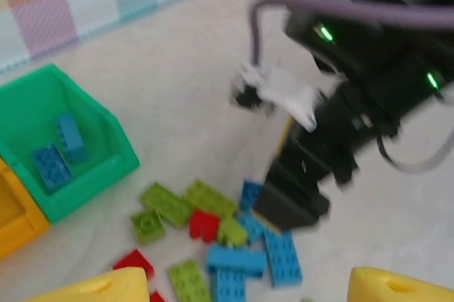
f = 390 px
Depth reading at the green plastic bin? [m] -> 0.503 m
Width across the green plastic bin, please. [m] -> 0.118 m
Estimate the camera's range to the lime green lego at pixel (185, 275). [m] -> 0.420 m
